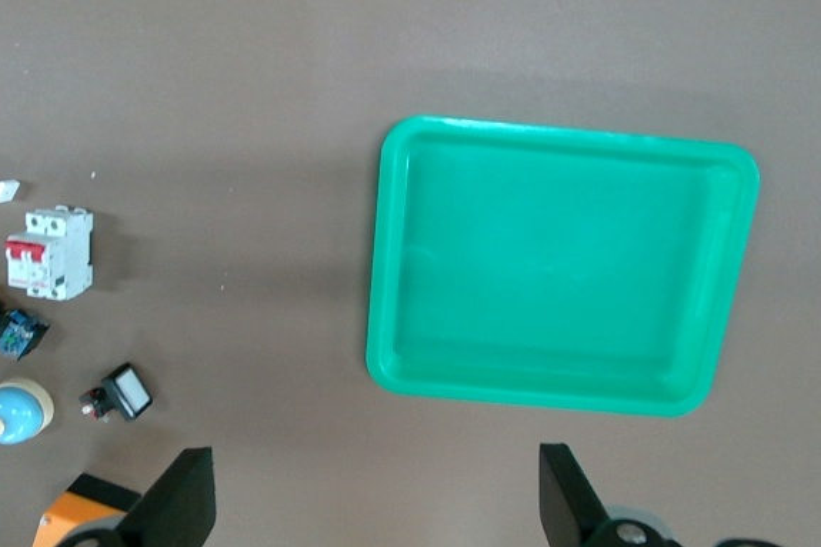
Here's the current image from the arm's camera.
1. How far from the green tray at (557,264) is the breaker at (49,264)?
Roughly 17.9 inches in a straight line.
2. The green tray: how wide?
About 13.2 inches.
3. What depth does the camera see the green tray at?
The camera is 20.8 inches from the green tray.
